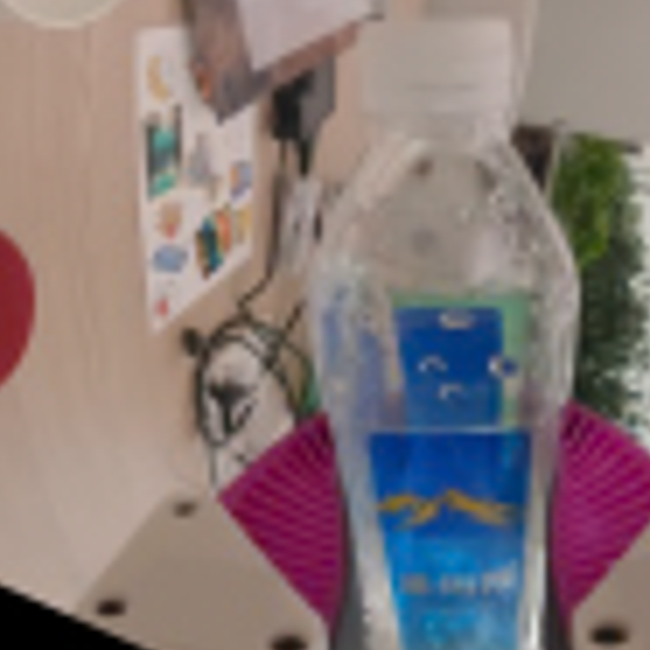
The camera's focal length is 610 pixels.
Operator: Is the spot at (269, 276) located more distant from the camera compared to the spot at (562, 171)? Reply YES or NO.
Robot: NO
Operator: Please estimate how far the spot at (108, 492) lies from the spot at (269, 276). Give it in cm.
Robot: around 26.5 cm
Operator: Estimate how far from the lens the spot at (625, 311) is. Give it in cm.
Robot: around 415.6 cm
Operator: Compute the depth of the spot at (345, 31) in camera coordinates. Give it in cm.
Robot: around 48.6 cm
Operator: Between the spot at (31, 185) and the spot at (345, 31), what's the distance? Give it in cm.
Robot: around 32.5 cm
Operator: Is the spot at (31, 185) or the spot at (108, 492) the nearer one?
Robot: the spot at (31, 185)
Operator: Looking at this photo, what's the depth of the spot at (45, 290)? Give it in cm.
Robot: around 31.5 cm
